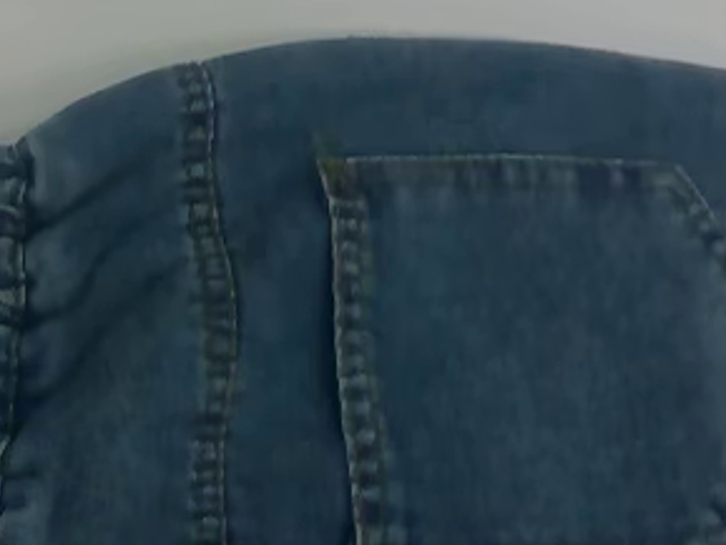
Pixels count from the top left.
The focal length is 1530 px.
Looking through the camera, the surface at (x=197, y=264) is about 39.4 centimeters away.
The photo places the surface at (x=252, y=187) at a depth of 40.9 centimeters.
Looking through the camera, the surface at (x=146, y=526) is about 35.8 centimeters away.
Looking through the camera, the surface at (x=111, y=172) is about 39.0 centimeters away.
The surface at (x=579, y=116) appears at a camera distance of 45.9 centimeters.
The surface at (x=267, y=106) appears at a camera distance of 41.8 centimeters.
